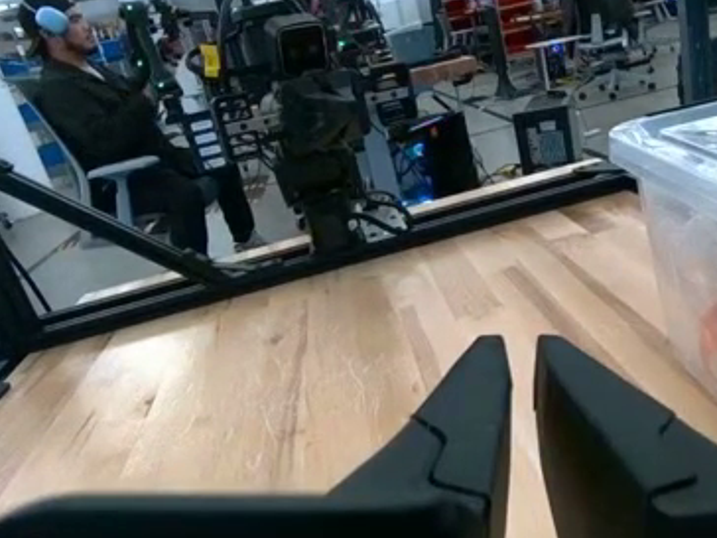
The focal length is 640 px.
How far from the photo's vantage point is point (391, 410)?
41.8 cm

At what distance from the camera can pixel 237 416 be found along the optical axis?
0.47m

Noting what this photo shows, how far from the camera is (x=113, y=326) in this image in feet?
2.34

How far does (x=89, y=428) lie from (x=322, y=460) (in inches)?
8.42

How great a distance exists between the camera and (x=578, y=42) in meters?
3.88

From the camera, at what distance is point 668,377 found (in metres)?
0.36

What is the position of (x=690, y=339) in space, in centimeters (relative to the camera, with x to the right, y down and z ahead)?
(19.7, 4.2, 35.5)

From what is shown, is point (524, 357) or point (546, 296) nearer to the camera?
point (524, 357)

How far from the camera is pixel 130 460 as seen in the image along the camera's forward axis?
17.89 inches

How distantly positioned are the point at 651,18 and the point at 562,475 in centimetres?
469.9

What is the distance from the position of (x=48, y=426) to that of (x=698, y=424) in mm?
470

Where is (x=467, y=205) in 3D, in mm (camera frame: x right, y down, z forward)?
(126, -72, 719)

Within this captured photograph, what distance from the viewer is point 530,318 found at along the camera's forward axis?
468 mm

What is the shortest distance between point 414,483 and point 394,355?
422 mm

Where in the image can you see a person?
(83, 109)

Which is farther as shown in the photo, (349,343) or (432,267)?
(432,267)

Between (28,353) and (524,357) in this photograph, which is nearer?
(524,357)

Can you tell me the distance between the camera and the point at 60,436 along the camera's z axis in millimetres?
517
